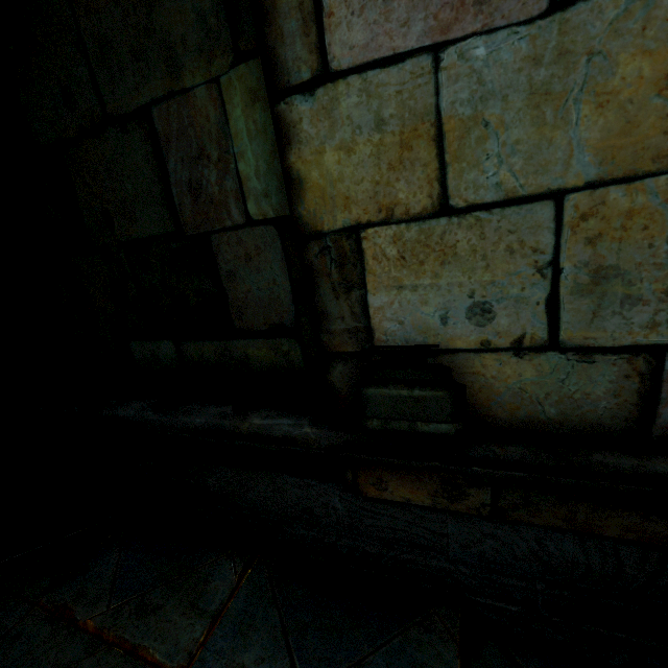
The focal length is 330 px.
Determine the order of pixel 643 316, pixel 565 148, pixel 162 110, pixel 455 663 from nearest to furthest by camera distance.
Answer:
pixel 565 148 < pixel 643 316 < pixel 455 663 < pixel 162 110

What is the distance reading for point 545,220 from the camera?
0.80 meters

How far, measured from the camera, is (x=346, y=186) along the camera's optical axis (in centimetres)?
94

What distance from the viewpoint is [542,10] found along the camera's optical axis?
0.68 m

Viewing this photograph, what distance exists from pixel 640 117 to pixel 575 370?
1.88ft

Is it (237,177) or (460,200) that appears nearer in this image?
(460,200)

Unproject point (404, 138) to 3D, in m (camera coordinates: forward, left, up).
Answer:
(0.84, -0.18, 0.49)

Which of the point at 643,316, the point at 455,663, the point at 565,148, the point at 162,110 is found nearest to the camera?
the point at 565,148

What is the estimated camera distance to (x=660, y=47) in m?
0.64

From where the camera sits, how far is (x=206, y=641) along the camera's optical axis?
1.37m

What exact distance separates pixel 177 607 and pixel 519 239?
6.48ft

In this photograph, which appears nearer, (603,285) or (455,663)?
(603,285)

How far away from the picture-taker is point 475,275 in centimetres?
89

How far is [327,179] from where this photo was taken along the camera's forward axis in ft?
3.11

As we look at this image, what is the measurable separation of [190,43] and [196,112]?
209mm

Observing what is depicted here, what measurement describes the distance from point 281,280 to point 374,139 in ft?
2.19

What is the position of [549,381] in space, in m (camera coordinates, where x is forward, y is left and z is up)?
(0.92, -0.59, -0.13)

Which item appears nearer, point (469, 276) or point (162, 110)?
point (469, 276)

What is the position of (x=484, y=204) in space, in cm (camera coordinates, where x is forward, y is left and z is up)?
(83, -37, 32)

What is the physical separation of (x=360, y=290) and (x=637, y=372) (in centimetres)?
74

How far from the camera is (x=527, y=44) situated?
705 millimetres

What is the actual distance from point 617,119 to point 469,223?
1.10ft

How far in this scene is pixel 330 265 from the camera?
3.39 ft
